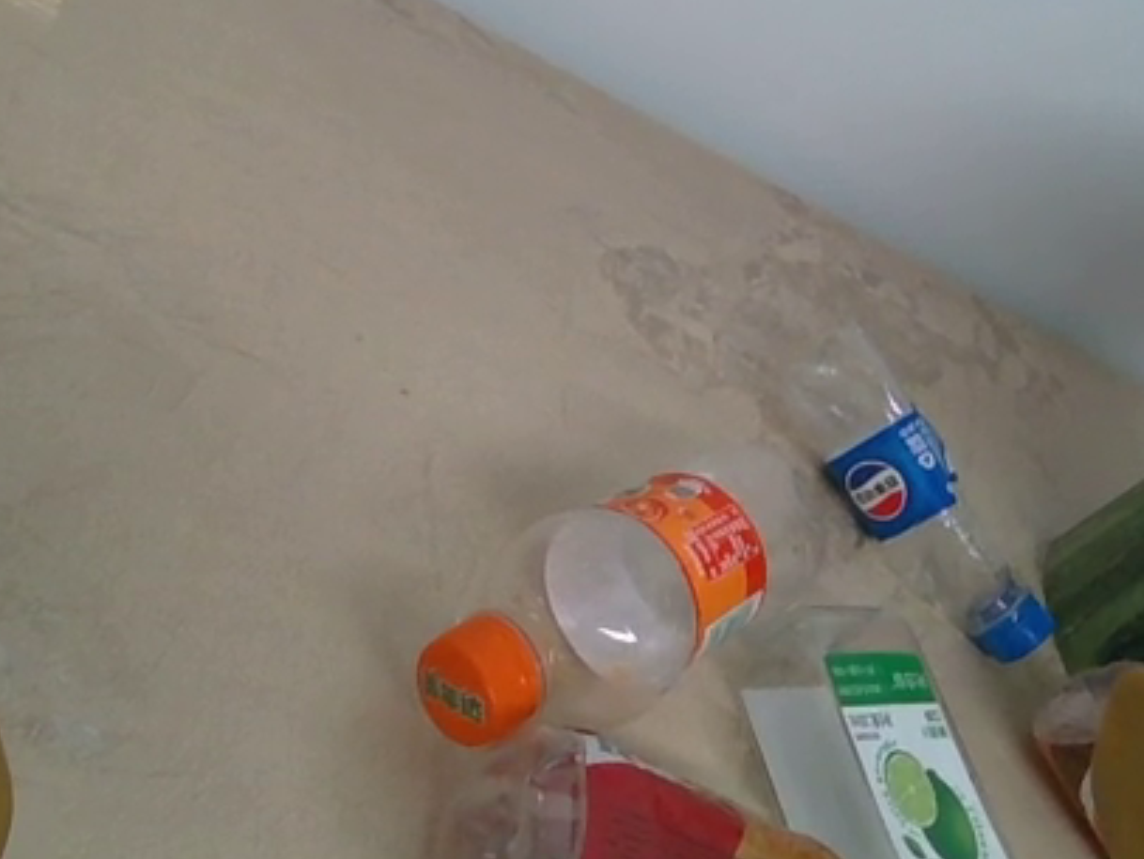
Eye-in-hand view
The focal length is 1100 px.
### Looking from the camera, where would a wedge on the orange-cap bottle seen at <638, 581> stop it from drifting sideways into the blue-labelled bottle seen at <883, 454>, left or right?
right

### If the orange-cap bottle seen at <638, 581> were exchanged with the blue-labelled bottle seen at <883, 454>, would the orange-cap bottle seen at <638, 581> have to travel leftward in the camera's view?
no

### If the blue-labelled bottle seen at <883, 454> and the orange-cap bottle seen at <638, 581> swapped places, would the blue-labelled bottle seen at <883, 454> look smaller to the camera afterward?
no

